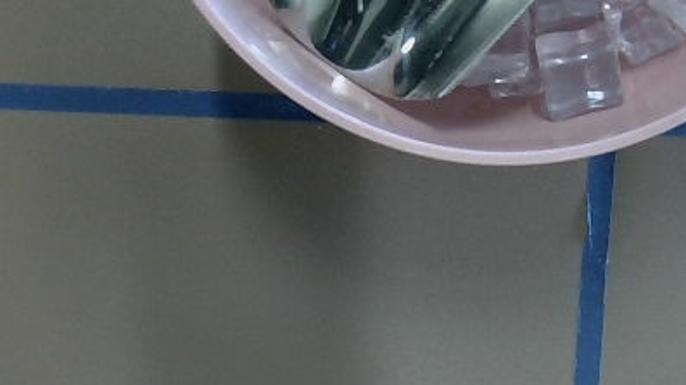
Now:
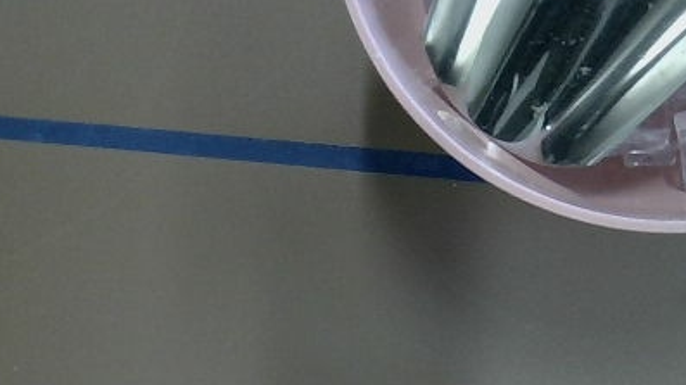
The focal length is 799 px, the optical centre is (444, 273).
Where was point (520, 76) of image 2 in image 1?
[365, 0]
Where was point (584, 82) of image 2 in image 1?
[436, 4]
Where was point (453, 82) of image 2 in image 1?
[287, 6]
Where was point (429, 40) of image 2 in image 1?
out of view
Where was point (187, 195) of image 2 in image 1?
[27, 153]
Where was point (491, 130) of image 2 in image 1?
[340, 59]
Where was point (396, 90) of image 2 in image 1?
[216, 19]
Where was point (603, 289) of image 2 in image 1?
[483, 229]
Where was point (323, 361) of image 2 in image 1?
[193, 324]
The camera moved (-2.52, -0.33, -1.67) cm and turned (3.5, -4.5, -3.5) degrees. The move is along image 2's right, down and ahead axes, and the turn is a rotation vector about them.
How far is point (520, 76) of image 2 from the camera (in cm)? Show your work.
In image 1: (365, 0)
Lens distortion: small
Corrected for the turn = (365, 0) rotated by (-3.5, 4.5, 3.5) degrees = (444, 52)
Parallax in x = 444 − 520 = -76 px
Pixels from centre = 444 − 444 = 0 px
Depth = (focal length × move right − pixels from centre × move ahead) / parallax = (799 × (-2.52) − 0 × (-1.67)) / (-76) = (-2013.48 − 0) / (-76) = -2013.48 / (-76) = 26.5 cm
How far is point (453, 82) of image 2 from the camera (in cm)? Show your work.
In image 1: (287, 6)
Lens distortion: small
Corrected for the turn = (287, 6) rotated by (-3.5, 4.5, 3.5) degrees = (368, 55)
Parallax in x = 368 − 453 = -85 px
Pixels from centre = 368 − 444 = -76 px
Depth = (focal length × move right − pixels from centre × move ahead) / parallax = (799 × (-2.52) − (-76) × (-1.67)) / (-85) = (-2013.48 − 126.92) / (-85) = -2140.4 / (-85) = 25.2 cm
